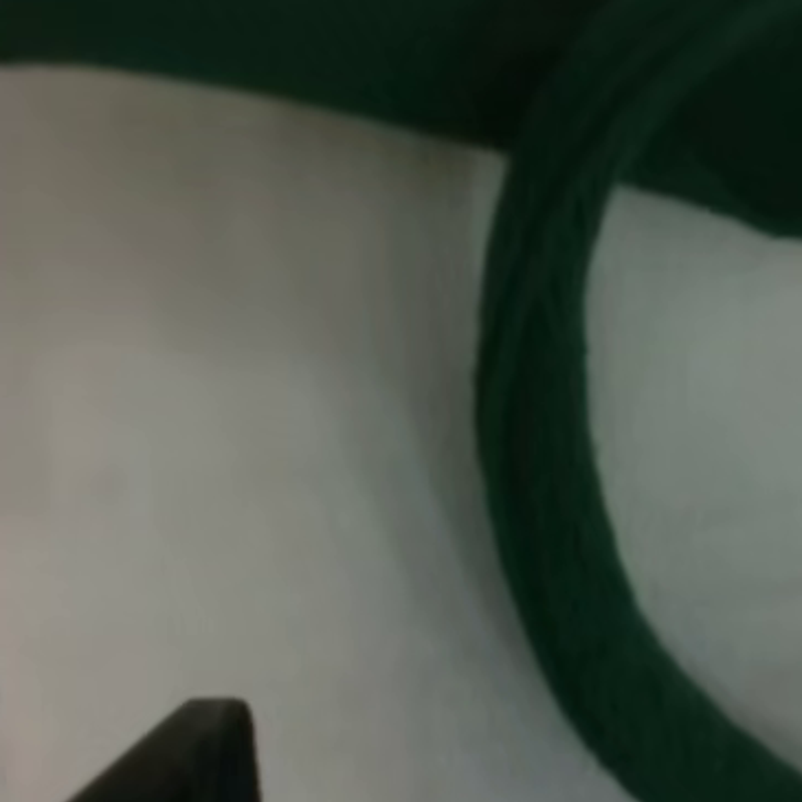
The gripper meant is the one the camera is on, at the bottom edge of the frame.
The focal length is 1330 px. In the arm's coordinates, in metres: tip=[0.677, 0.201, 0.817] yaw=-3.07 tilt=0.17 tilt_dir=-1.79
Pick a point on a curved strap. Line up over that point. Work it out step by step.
Curved strap: pixel (572, 567)
Going straight down, the gripper lands at: (580, 567)
Error right in the image: about -0.001 m
Error up in the image: about 0.000 m
Image right, in the arm's axes = (cos(yaw), sin(yaw)) = (cos(-3.07), sin(-3.07)) = (-0.997, -0.072)
Image up, in the arm's axes = (-sin(yaw), cos(yaw)) = (0.072, -0.997)
Move = error right * image right + error up * image up = -0.001 * (-0.997, -0.072) + 0.000 * (0.072, -0.997) = (0.001, 0.000) m
Goal = tip + move = (0.677, 0.201) + (0.001, 0.000) = (0.678, 0.201) m
Length of the move = sqrt(0.001^2 + 0.000^2) = 0.001 m
Lined up before moving (within 0.02 m)? 0.001 < 0.02, so yes
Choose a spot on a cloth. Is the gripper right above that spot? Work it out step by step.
Cloth: pixel (537, 427)
Going straight down, the gripper lands at: (580, 567)
Error right in the image: about -0.006 m
Error up in the image: about 0.020 m
Image right, in the arm's axes = (cos(yaw), sin(yaw)) = (cos(-3.07), sin(-3.07)) = (-0.997, -0.072)
Image up, in the arm's axes = (-sin(yaw), cos(yaw)) = (0.072, -0.997)
Move = error right * image right + error up * image up = -0.006 * (-0.997, -0.072) + 0.020 * (0.072, -0.997) = (0.007, -0.020) m
Goal = tip + move = (0.677, 0.201) + (0.007, -0.020) = (0.684, 0.181) m
Length of the move = sqrt(0.007^2 + (-0.020)^2) = 0.021 m
Lined up (within 0.02 m)? 0.021 >= 0.02, so no
